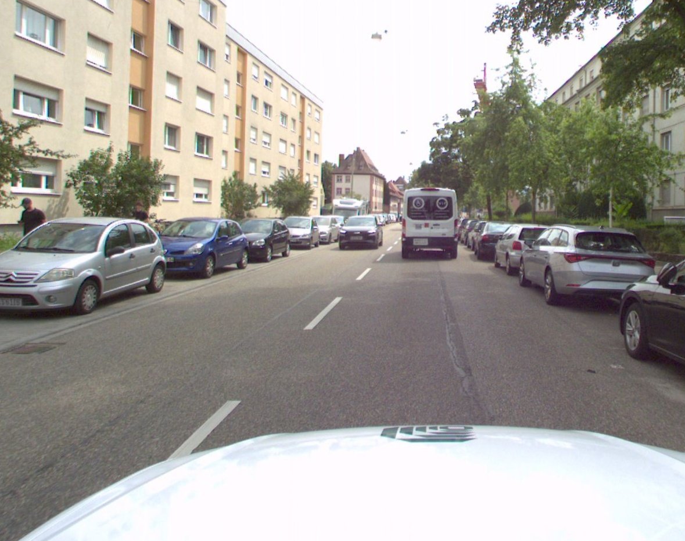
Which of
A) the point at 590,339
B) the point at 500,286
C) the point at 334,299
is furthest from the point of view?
the point at 500,286

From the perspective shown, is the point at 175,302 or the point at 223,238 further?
the point at 223,238

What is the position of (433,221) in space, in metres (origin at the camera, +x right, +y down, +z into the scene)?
(3.16, -1.64, 18.74)

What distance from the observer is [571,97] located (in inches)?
2223

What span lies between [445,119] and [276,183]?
2077 cm

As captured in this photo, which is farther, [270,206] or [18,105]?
[270,206]

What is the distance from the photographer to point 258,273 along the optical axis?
16.4 metres

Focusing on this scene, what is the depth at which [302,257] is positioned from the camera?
22.9 meters

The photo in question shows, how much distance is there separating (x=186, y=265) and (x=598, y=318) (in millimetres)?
9637

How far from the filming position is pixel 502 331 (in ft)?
23.9

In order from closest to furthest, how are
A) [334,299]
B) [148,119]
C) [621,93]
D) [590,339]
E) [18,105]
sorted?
[590,339], [334,299], [621,93], [18,105], [148,119]

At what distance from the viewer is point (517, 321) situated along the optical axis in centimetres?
802

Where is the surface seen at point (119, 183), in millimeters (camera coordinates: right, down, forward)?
(-8617, -3487, 23582)

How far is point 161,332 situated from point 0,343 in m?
1.81

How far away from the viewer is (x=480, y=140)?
119 feet

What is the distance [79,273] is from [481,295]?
22.4 ft

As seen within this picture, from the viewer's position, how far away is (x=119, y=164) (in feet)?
90.3

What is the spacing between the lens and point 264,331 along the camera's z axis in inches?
312

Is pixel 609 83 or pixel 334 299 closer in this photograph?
pixel 334 299

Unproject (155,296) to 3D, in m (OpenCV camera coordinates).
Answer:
(-3.54, 0.46, 11.73)

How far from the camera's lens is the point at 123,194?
23166 mm

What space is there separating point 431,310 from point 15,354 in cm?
548

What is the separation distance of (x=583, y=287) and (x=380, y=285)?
4.85 m
